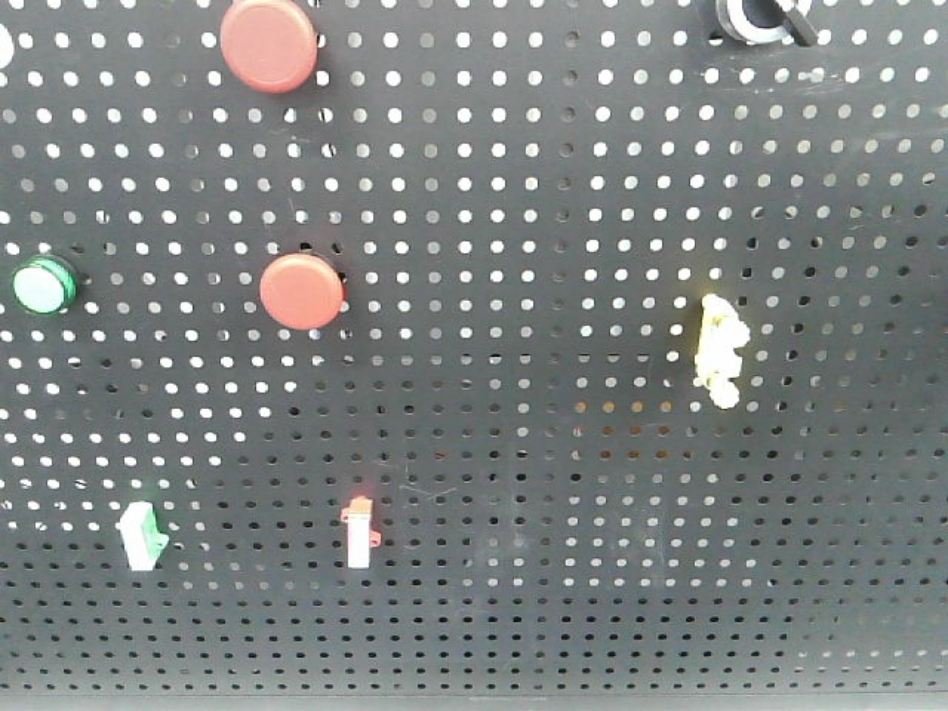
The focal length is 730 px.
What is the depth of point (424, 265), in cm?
36.5
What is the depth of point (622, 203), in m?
0.35
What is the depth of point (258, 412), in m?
0.40
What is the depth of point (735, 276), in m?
0.37
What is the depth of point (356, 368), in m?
0.39
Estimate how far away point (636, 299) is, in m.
0.37
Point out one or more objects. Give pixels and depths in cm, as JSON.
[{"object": "green round push button", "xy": [42, 285], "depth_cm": 35.2}, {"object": "black perforated pegboard panel", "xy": [526, 212], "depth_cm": 35.3}, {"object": "yellow toggle handle", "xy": [726, 331], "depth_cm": 34.4}]
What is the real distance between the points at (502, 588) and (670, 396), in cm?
16.5
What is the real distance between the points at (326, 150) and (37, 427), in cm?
22.9
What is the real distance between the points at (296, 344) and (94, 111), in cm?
14.1
